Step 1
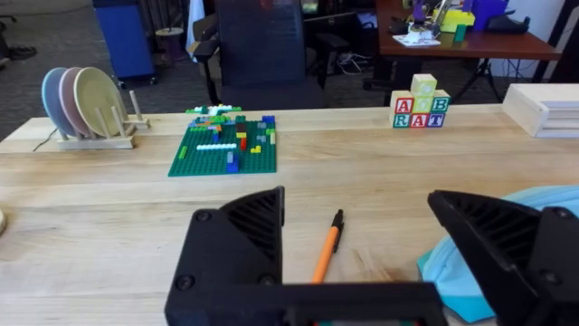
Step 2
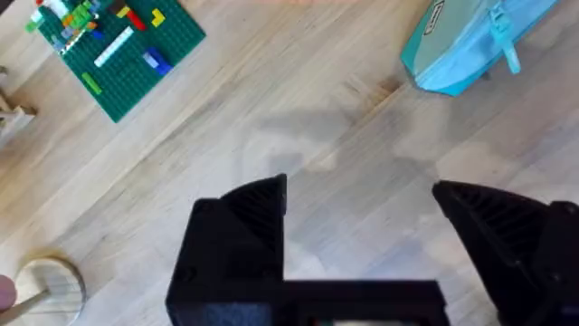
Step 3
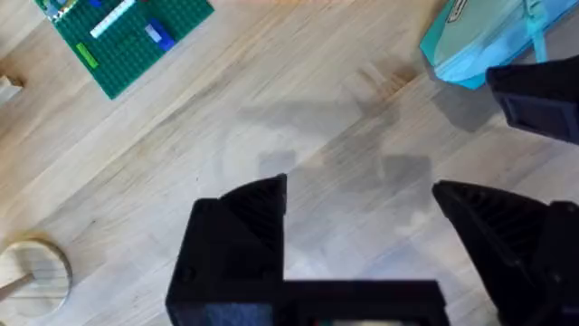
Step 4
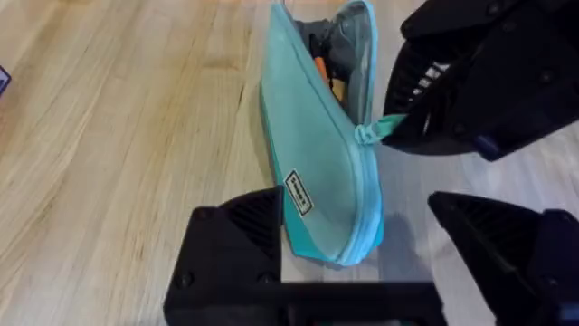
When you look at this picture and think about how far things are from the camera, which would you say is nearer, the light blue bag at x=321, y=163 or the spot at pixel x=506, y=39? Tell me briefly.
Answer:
The spot at pixel x=506, y=39, it seems.
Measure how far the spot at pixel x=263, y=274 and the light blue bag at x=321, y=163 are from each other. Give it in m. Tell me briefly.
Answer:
Somewhere around 0.126 m.
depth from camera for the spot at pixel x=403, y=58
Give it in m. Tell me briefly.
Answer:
Approximately 0.194 m.
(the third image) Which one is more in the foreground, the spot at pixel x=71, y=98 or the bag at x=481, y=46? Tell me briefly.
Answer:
The bag at x=481, y=46, it seems.
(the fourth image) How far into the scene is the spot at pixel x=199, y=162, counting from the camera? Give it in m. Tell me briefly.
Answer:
0.302 m, roughly.
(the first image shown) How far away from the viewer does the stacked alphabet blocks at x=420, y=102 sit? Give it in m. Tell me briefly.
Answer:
That's 0.565 m.
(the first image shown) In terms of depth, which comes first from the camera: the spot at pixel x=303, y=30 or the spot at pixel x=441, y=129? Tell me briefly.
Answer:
The spot at pixel x=441, y=129 is in front.
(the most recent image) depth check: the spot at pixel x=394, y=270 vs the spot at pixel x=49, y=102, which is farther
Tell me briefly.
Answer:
The spot at pixel x=49, y=102, it's more distant.
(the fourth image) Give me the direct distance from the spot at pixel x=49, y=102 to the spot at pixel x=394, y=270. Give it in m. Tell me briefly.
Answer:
About 0.354 m, straight-line.
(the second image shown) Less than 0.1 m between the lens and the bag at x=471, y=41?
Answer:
No.
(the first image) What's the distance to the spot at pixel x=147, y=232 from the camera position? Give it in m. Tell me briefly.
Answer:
It's 0.399 m away.
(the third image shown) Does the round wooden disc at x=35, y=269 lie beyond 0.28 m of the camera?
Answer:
Yes.
